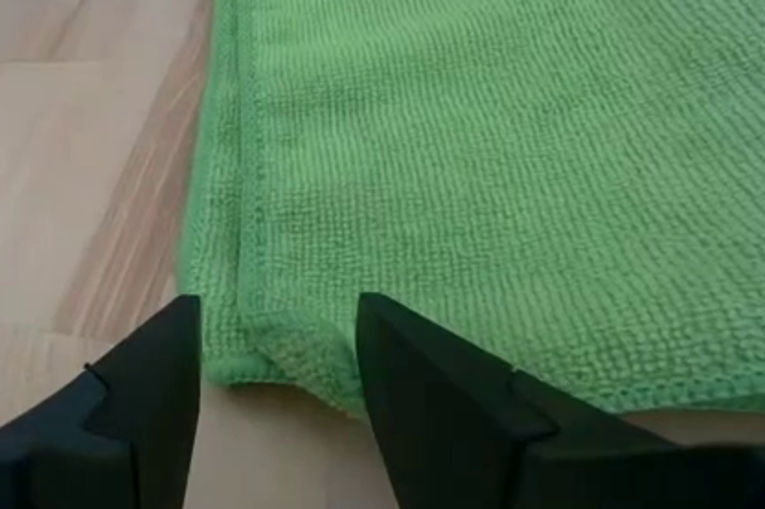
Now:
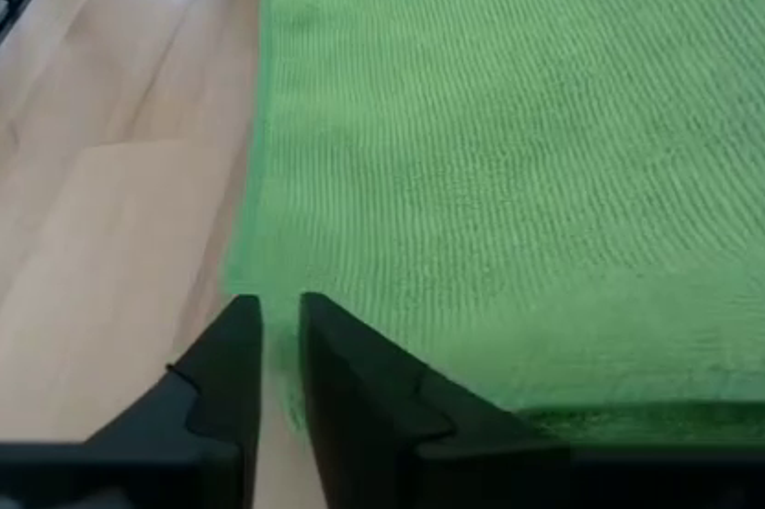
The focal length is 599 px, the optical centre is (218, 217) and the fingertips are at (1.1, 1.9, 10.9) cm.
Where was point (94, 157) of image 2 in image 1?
[14, 74]
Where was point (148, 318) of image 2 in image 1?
[53, 247]
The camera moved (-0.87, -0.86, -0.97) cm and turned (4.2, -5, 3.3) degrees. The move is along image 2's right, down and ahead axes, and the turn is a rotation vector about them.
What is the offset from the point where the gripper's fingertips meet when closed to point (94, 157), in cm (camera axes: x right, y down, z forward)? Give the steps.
Same point in image 1: (14, 74)
Lens distortion: small, but the shift is too small to rely on once the turn is undone
Estimated depth ≈ 23.6 cm
Right of the camera = (x − centre x) × depth ÷ focal length = (94 − 218) × 23.6 ÷ 599 = -4.9 cm
Down from the camera = (y − centre y) × depth ÷ focal length = (157 − 217) × 23.6 ÷ 599 = -2.4 cm
Offset = (right, down, depth) − fingertips = (-4.9, -2.4, 23.6) − (1.1, 1.9, 10.9) = (-6.0, -4.3, 12.7) cm
Between the fingers? no
